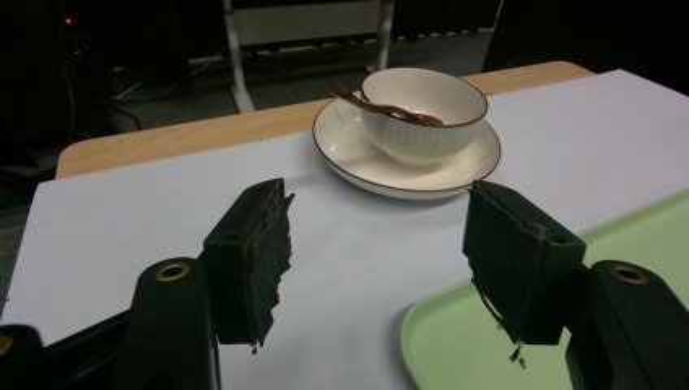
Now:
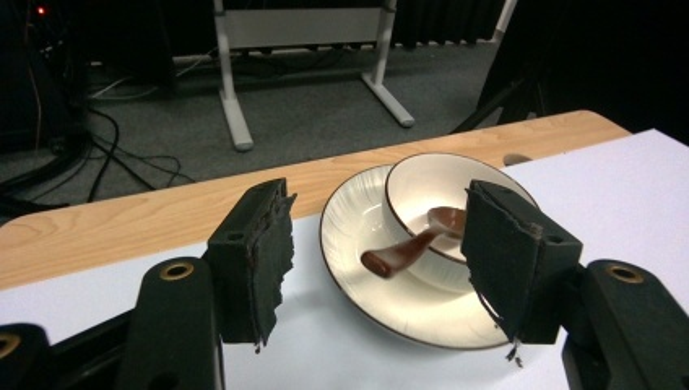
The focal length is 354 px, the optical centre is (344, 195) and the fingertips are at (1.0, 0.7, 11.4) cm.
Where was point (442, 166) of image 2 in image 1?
[426, 81]
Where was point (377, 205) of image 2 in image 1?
[360, 117]
